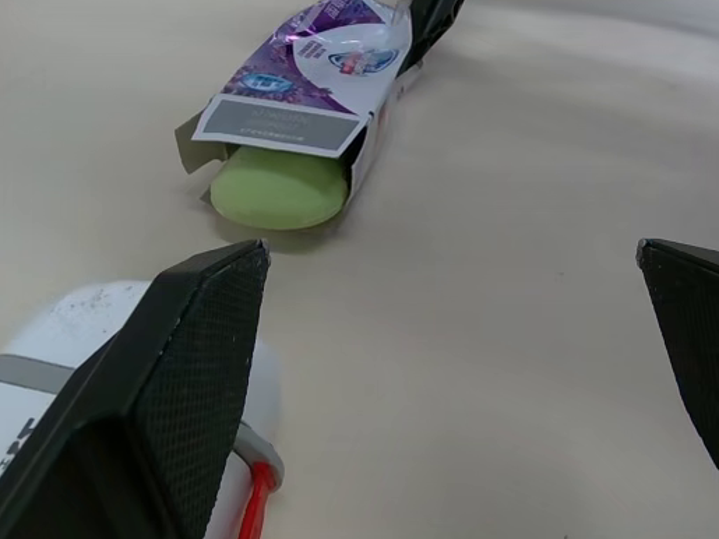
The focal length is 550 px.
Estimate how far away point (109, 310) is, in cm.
13.4
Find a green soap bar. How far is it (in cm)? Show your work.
Pixel: (263, 189)
Opposite edges: (213, 182), (346, 199)
Size in pixels = sqrt((346 - 213)^2 + (199 - 182)^2) = 134 px
Physical size: about 4.9 cm
Distance = focal length * physical size / size in pixels = 550 * 4.9 / 134 = 20.1 cm
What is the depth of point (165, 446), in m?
0.062
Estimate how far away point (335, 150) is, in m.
0.198
